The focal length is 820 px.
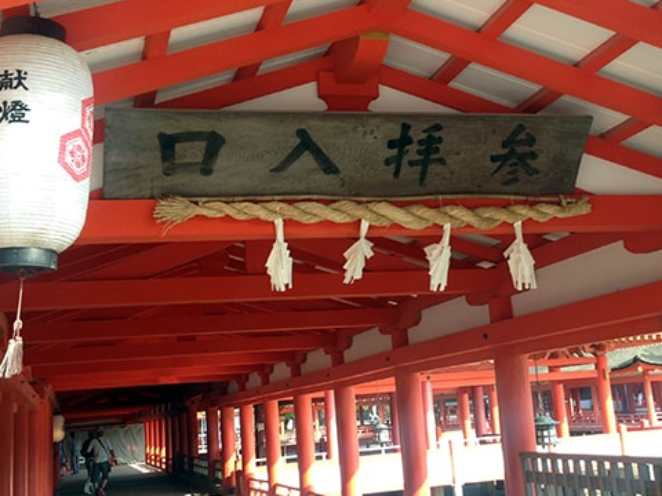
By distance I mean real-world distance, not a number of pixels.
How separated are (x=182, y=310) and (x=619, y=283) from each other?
5.44 m

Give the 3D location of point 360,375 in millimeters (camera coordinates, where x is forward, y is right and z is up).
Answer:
(10628, 384, -1638)

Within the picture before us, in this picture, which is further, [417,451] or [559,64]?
[417,451]

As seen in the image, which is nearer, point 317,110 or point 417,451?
point 317,110

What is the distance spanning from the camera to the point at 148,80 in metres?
4.04

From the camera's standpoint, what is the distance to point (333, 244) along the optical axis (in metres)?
7.24

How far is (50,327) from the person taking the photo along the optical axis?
8643 millimetres

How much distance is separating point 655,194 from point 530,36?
1517 mm

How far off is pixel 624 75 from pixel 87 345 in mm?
9013

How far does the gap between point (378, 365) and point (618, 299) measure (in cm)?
456

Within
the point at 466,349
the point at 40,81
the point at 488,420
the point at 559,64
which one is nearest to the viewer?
the point at 40,81

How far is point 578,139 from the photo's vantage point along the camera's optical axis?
15.8 ft

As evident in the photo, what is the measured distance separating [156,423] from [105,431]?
9947 mm

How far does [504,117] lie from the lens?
4740 mm

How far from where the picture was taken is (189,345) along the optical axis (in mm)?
11370

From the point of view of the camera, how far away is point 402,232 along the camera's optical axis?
4.91 meters

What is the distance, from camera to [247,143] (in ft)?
14.7

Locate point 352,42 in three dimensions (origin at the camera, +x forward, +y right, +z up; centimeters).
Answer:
(459, 12, 116)

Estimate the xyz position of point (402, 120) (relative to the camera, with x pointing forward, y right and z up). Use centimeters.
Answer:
(463, 40, 72)

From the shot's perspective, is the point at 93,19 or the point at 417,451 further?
the point at 417,451

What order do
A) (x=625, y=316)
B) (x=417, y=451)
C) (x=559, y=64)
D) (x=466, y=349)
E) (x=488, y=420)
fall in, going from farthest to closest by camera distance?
(x=488, y=420) > (x=417, y=451) > (x=466, y=349) > (x=625, y=316) > (x=559, y=64)

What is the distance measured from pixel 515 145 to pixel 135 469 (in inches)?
1445

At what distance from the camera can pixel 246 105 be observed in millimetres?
5031
